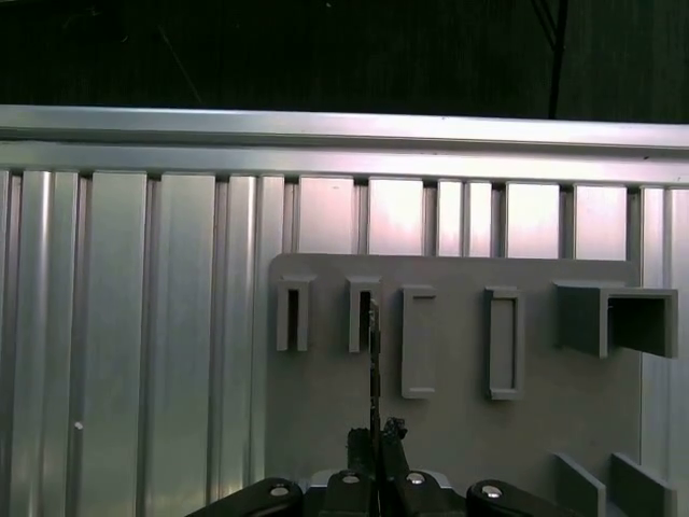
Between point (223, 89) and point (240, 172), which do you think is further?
point (223, 89)

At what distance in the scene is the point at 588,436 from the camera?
236mm

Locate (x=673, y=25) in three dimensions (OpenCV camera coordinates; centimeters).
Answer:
(82.9, -59.9, 106.2)

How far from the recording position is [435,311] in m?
0.228

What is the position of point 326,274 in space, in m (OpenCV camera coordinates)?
(-0.009, 0.005, 0.235)

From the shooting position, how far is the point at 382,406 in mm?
234

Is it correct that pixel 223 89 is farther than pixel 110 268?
Yes

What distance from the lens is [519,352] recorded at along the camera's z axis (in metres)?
0.224

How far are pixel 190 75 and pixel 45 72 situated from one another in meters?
0.351

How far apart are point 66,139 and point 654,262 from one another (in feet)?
1.143

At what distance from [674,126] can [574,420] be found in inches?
7.09

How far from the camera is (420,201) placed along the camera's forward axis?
24.4cm

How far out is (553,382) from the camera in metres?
0.236

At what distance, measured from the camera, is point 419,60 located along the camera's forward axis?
103.5cm

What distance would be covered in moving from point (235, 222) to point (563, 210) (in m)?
0.190

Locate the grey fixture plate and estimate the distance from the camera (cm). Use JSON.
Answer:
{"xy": [463, 432], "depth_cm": 23.5}

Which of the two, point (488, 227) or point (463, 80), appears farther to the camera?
point (463, 80)

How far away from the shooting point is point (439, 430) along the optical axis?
0.235m
